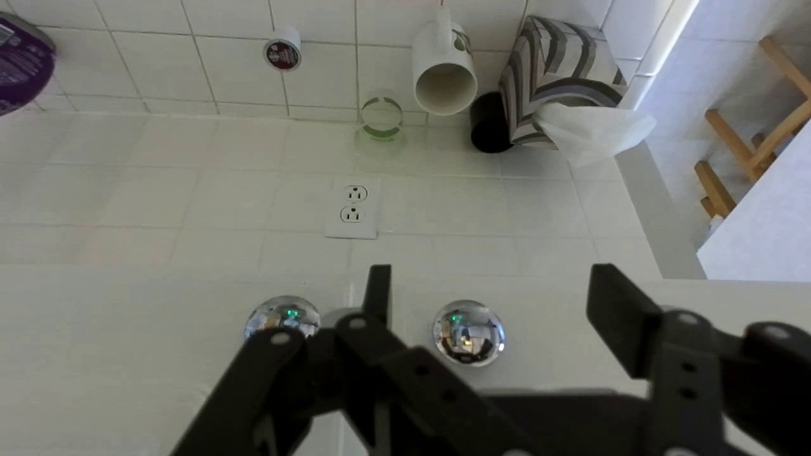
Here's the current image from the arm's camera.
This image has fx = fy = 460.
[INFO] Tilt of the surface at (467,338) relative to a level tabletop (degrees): 73 deg
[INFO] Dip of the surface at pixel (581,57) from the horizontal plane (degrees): 89 deg
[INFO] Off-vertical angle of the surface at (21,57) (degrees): 4 deg
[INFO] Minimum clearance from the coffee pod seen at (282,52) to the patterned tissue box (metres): 0.28 m
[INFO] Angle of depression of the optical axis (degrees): 37 deg
